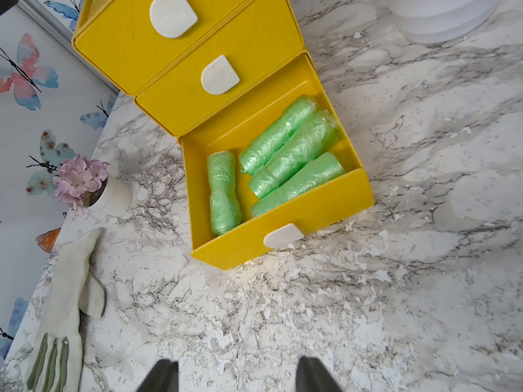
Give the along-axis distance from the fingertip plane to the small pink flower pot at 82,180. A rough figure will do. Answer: Around 35 centimeters
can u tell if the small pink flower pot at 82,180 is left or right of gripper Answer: Left
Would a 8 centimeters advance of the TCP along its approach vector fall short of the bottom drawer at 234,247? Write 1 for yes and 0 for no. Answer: 1
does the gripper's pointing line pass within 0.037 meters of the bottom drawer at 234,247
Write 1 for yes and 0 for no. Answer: 0
